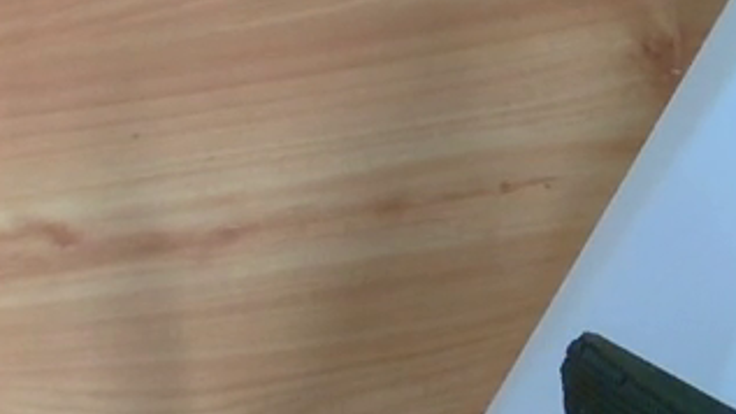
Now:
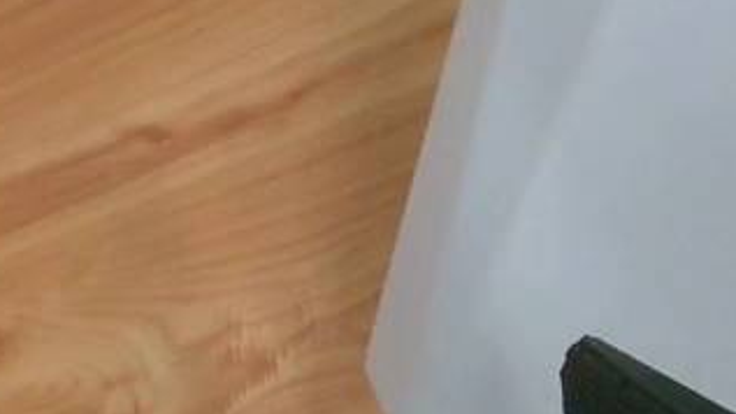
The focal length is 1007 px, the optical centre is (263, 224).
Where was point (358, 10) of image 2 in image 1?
[314, 163]
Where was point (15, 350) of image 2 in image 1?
out of view
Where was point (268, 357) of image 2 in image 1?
out of view
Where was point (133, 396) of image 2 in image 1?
out of view
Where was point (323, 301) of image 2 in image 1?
out of view
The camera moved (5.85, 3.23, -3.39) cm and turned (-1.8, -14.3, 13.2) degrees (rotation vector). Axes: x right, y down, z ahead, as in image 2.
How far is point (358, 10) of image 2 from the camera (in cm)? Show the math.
In image 1: (314, 163)
Lens distortion: small
Corrected for the turn = (314, 163) rotated by (1.8, 14.3, -13.2) degrees = (553, 88)
Parallax in x = 553 − 358 = 195 px
Pixels from centre = 553 − 263 = 290 px
Depth = (focal length × move right − pixels from centre × move ahead) / parallax = (1007 × 5.85 − 290 × (-3.39)) / 195 = (5890.95 − (-983.1)) / 195 = 6874.05 / 195 = 35.3 cm
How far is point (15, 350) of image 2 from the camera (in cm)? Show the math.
In image 1: out of view, so can't triangulate
Depth ≈ 38.7 cm
